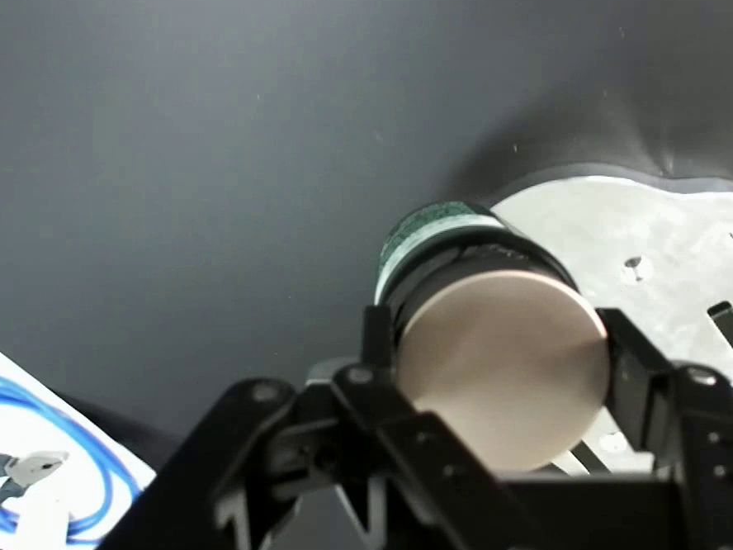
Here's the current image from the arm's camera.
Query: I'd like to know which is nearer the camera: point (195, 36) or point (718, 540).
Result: point (718, 540)
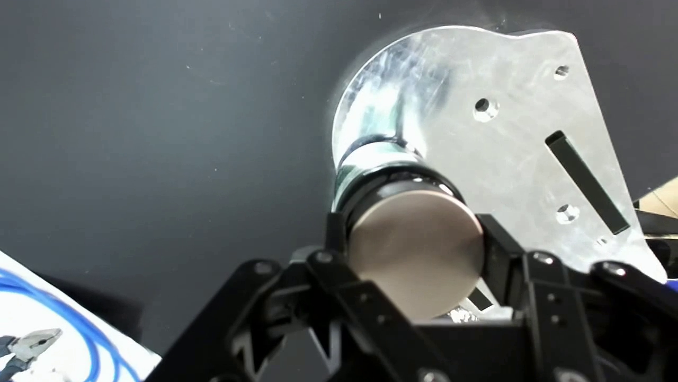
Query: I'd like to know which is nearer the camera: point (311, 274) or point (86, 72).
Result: point (311, 274)
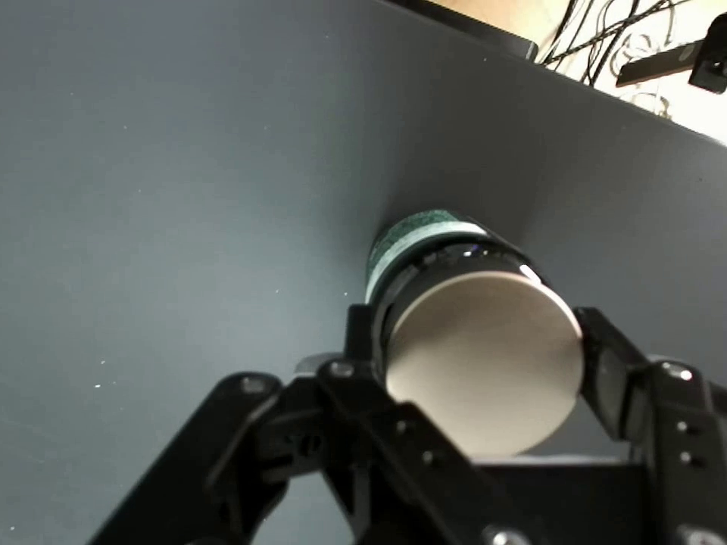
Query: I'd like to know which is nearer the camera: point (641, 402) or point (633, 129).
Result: point (641, 402)
